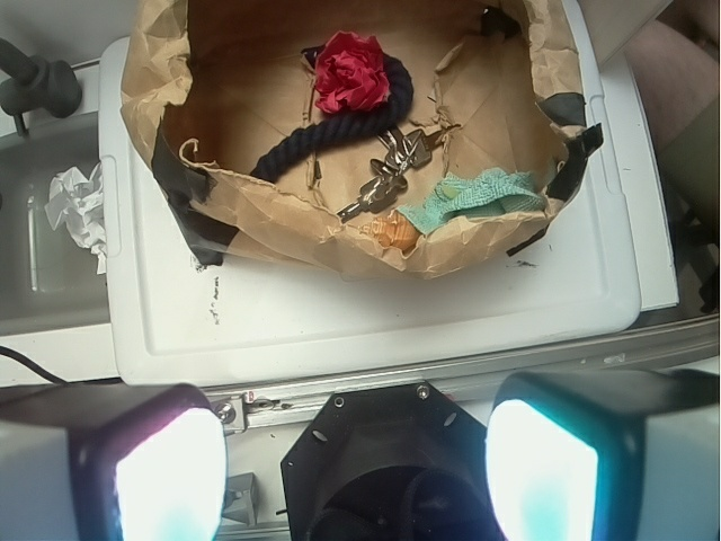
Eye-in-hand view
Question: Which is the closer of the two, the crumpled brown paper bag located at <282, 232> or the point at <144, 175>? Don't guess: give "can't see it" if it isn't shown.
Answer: the crumpled brown paper bag located at <282, 232>

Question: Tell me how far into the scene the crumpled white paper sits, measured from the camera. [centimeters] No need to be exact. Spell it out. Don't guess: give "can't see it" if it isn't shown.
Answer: thirty-one centimetres

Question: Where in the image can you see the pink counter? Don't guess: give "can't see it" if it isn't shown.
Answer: can't see it

